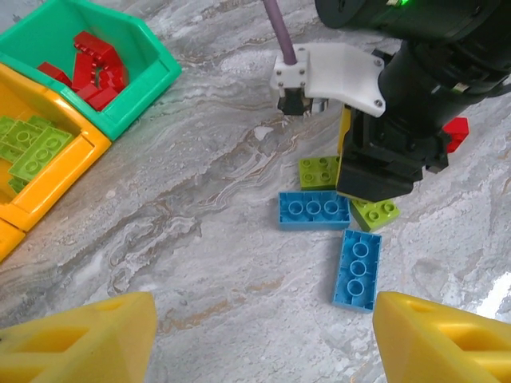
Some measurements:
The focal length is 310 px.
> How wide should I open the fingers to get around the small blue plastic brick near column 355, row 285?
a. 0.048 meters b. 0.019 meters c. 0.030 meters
c
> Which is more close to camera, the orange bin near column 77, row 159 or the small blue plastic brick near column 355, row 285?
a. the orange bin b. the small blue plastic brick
b
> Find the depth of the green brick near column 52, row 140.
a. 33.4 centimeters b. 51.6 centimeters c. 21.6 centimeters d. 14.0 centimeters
a
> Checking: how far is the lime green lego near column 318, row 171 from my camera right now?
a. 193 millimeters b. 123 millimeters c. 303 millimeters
c
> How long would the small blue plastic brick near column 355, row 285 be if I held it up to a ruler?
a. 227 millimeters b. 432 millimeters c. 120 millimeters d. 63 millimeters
d
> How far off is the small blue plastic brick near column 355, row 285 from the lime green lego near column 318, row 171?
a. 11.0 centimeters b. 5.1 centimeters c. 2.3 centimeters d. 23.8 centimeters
a
